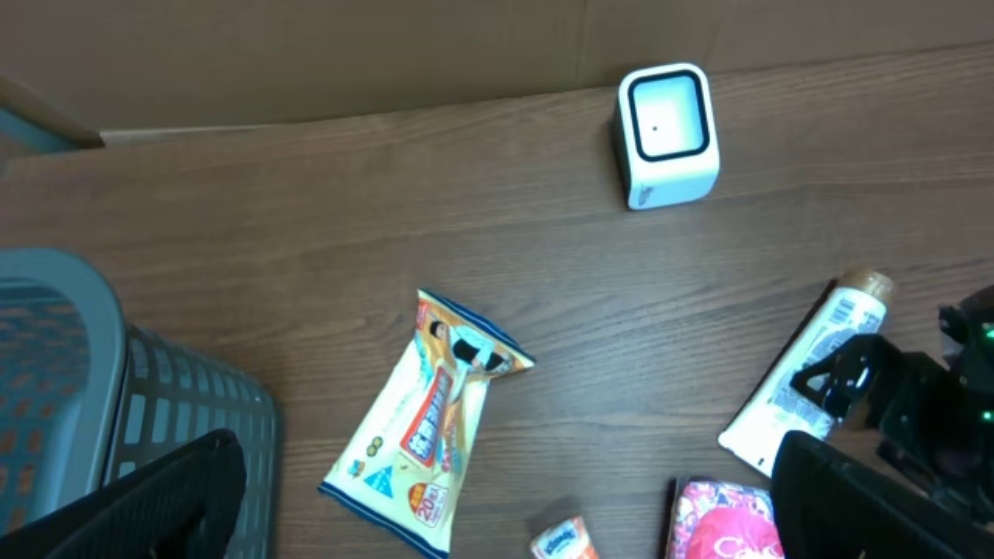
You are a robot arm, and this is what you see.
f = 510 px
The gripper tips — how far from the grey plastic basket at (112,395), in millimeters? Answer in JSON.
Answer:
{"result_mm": 246}
